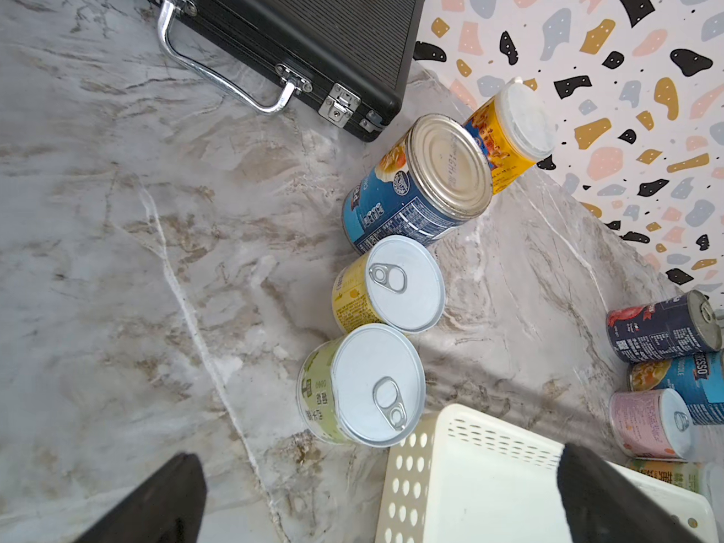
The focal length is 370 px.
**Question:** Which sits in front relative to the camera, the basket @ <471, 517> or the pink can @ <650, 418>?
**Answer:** The basket is nearer the lens.

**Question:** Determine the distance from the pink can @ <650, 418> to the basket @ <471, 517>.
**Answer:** 26.8 centimeters or so.

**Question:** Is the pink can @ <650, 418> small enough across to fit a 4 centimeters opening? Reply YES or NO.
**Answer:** NO

